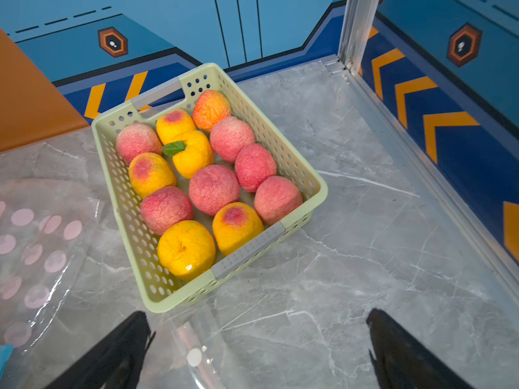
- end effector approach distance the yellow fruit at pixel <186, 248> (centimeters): 13.8
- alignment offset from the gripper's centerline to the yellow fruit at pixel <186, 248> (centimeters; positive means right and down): (-8.2, 7.5)
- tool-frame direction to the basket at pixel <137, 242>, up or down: down
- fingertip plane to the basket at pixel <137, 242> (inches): 5.4
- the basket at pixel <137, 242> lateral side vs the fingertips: left
